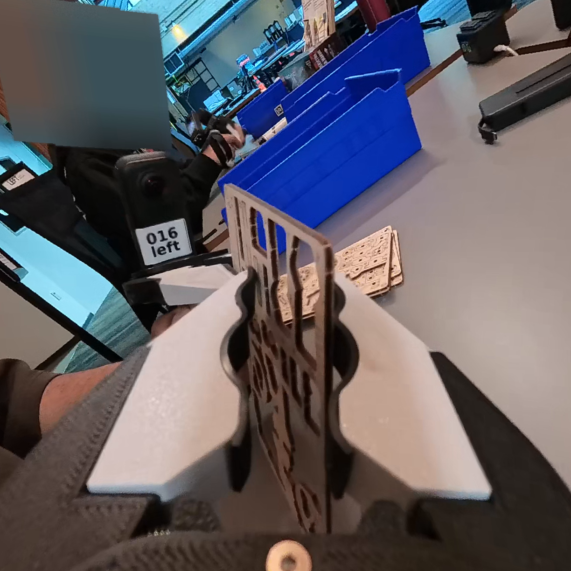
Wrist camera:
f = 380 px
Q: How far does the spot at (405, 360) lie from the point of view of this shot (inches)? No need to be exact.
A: Somewhere near 4 in.
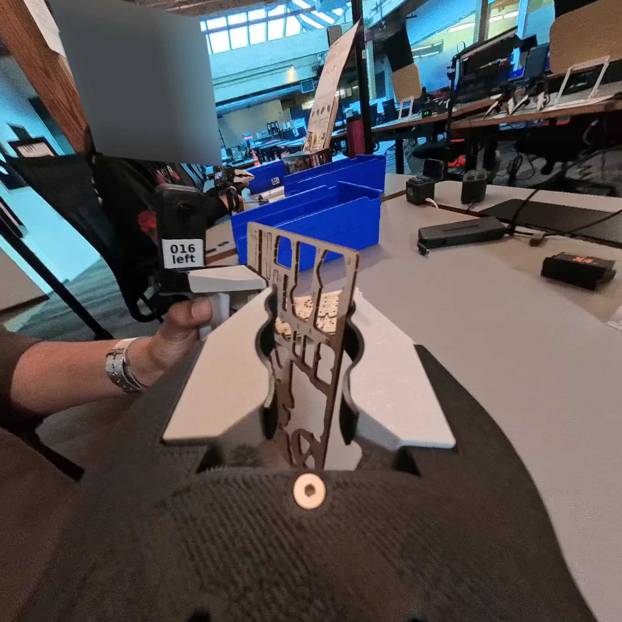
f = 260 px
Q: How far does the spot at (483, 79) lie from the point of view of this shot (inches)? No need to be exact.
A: Somewhere near 92 in.
